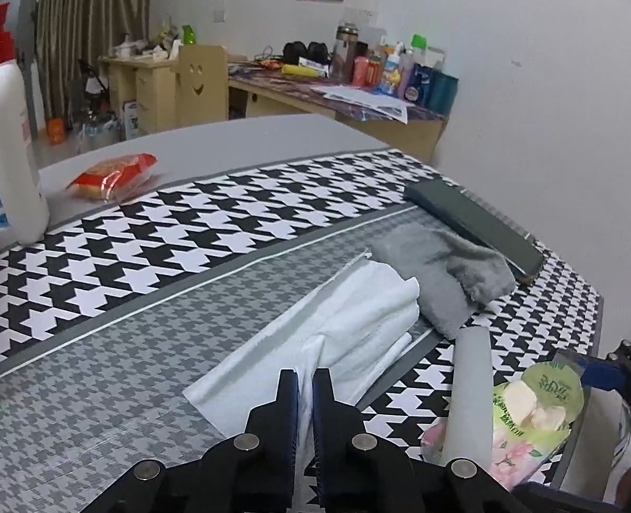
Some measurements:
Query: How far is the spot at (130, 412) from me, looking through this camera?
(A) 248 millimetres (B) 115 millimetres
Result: (B)
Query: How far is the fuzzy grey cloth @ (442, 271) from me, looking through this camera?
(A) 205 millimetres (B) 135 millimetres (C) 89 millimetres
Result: (A)
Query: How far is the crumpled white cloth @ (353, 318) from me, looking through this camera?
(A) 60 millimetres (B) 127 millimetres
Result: (B)
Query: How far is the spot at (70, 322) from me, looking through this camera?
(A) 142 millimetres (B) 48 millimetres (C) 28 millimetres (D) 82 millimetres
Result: (A)
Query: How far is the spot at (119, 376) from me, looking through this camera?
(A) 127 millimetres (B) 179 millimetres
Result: (A)
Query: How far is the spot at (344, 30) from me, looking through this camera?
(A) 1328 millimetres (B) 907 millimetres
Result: (B)
